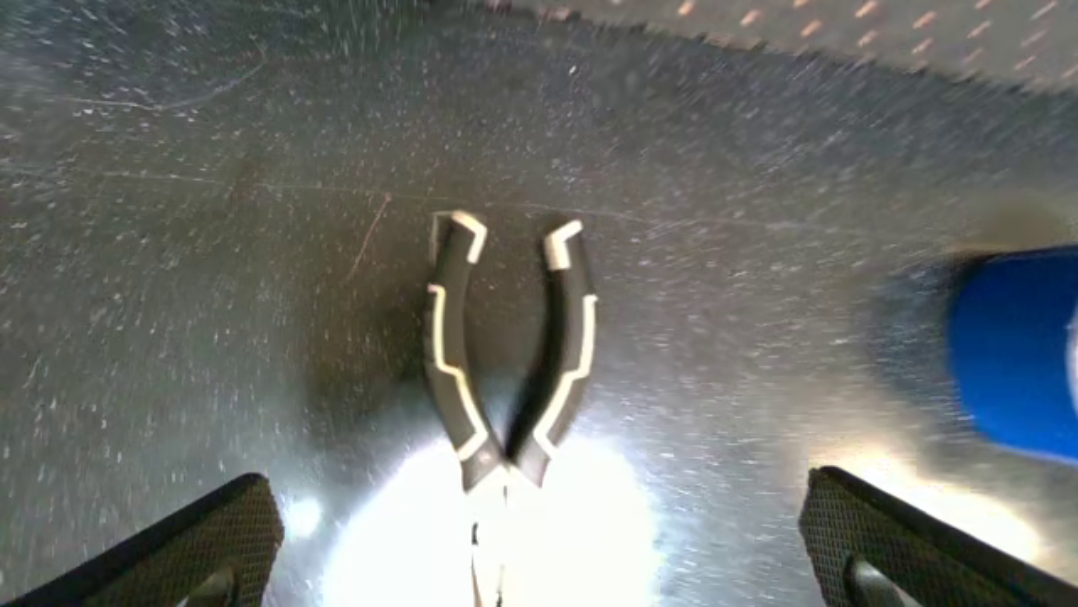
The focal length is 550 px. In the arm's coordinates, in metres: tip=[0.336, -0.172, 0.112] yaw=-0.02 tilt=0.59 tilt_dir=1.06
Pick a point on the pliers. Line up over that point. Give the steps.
Pliers: at (502, 472)
Where the gripper would land: (468, 426)
Error right in the image ≈ 0.012 m
Error up in the image ≈ -0.018 m
Image right, in the arm's axes = (cos(yaw), sin(yaw)) = (cos(-0.02), sin(-0.02)) = (1.000, -0.020)
Image up, in the arm's axes = (-sin(yaw), cos(yaw)) = (0.020, 1.000)
Move = error right · image right + error up · image up = 0.012 · (1.000, -0.020) + (-0.018) · (0.020, 1.000) = (0.012, -0.018) m
New position = tip + move = (0.336, -0.172) + (0.012, -0.018) = (0.348, -0.190) m
Distance to move = √(0.012² + (-0.018)²) = 0.022 m
Lined up before moving (within 0.02 m)? 0.022 ≥ 0.02, so no
